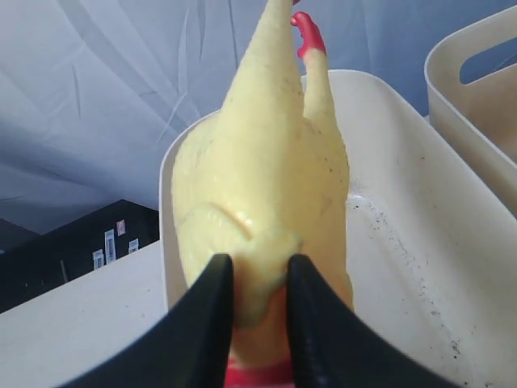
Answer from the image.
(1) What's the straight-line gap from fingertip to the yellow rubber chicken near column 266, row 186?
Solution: Something like 3.0 centimeters.
